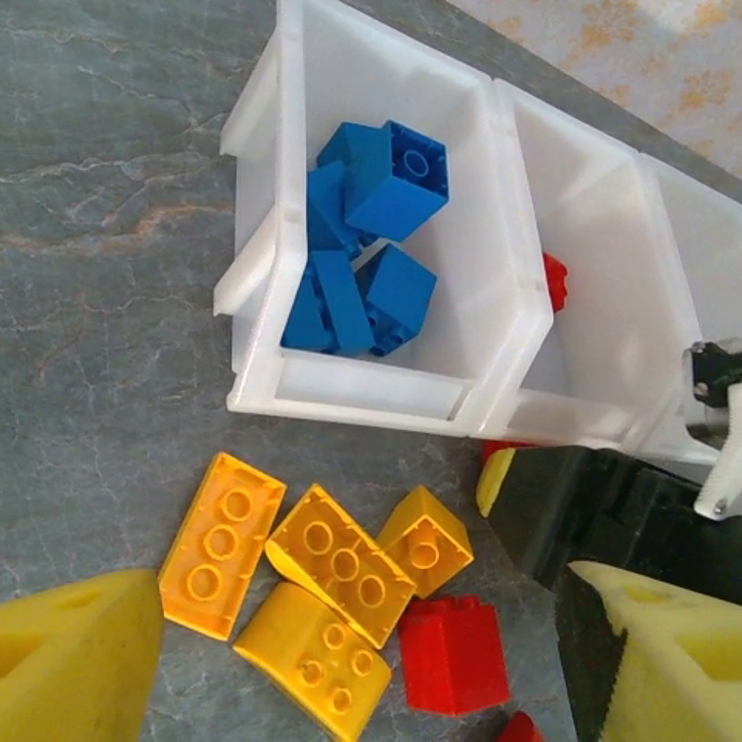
**If the photo is rotated 180 degrees, on which side of the yellow brick at (296, 640) does the red lego at (450, 634) appear, right or left?**
Left

**Once the picture is rotated 180 degrees, which would have the smaller top-origin y pixel value, the solid blue brick at (398, 173) or the red lego at (450, 634)?**
The red lego

**To stack the yellow brick at (296, 640) on top of the red lego at (450, 634), which way across the picture must the yellow brick at (296, 640) be moved, left or right?**
Right

